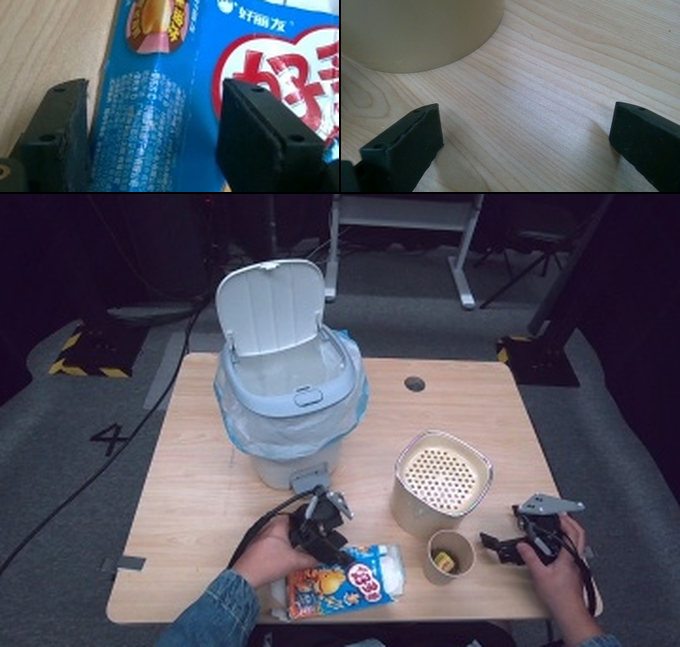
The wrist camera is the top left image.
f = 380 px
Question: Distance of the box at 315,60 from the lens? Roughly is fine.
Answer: About 13 centimeters from the camera.

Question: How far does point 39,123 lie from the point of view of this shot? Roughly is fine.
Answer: 8 centimeters from the camera.

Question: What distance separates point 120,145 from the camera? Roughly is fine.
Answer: Close to 10 centimeters.

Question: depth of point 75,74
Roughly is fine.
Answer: About 11 centimeters from the camera.

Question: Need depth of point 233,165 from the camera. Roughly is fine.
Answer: Close to 9 centimeters.

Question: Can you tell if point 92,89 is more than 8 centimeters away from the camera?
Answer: yes

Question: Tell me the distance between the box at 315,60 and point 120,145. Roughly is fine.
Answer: They're about 8 centimeters apart.

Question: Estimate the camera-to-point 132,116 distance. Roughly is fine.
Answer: It's roughly 10 centimeters from the lens.

